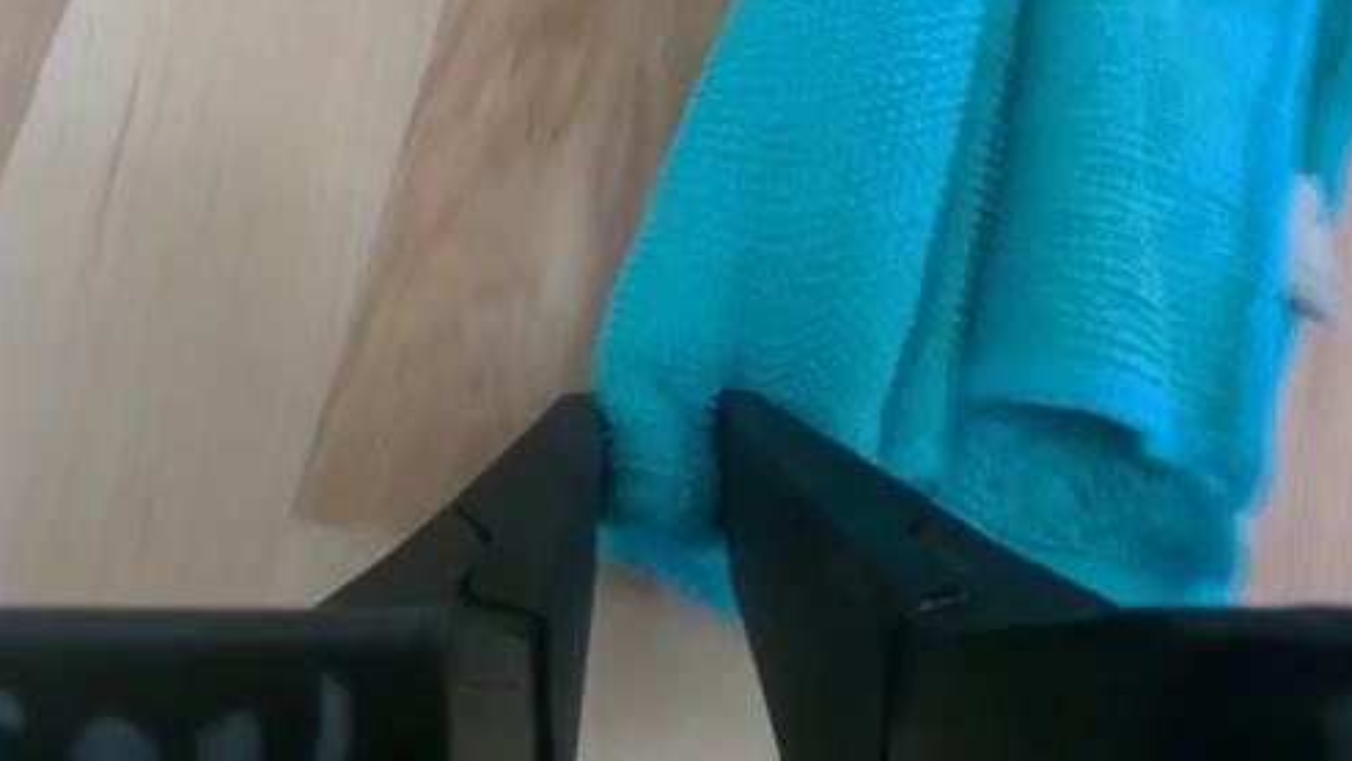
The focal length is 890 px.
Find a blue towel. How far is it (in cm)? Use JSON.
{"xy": [1067, 15], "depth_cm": 11.2}
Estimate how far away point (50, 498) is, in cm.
10.0
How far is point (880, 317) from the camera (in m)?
0.102
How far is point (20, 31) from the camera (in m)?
0.106
